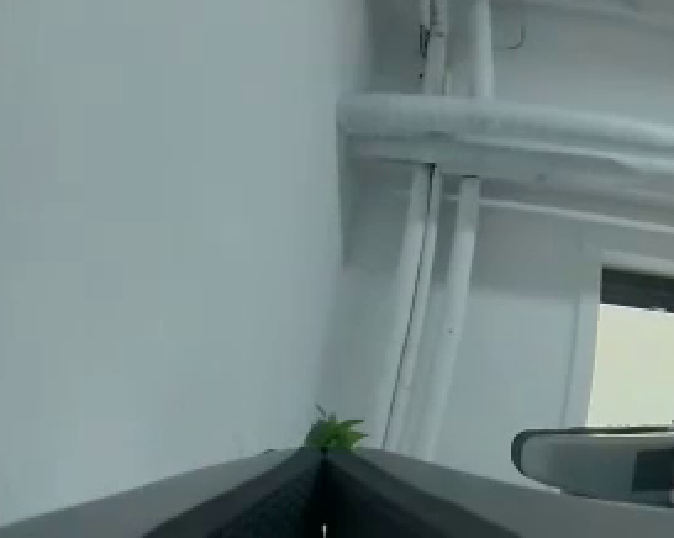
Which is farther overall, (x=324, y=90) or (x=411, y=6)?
(x=411, y=6)

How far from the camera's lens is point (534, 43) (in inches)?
64.59

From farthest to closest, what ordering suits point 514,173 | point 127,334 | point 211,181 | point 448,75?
point 448,75 > point 514,173 > point 211,181 > point 127,334

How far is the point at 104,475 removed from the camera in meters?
0.509

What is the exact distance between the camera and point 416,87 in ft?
5.548

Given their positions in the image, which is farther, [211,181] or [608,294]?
[608,294]

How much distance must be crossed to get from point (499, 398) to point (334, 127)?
126.4 centimetres

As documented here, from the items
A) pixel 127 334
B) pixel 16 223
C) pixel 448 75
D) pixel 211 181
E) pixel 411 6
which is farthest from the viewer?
pixel 411 6

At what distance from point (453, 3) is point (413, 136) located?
850 mm

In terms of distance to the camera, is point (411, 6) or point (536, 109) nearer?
point (536, 109)

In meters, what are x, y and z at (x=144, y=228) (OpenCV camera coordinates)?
(-0.306, -0.065, 0.551)

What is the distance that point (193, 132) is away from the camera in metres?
0.623

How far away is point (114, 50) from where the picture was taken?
426 mm

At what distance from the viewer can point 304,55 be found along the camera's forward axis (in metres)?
1.000

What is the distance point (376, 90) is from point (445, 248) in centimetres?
86.5

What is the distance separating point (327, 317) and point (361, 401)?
384 mm

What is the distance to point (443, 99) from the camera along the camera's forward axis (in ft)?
4.030

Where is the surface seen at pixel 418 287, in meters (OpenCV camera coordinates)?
(0.314, 0.072, 1.426)

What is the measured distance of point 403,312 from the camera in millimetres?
1399

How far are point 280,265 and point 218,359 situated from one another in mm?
348

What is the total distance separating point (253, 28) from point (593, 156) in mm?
1202

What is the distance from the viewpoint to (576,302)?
147.3cm

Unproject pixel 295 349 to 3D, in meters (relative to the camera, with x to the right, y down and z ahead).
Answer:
(-0.144, 0.280, 1.273)
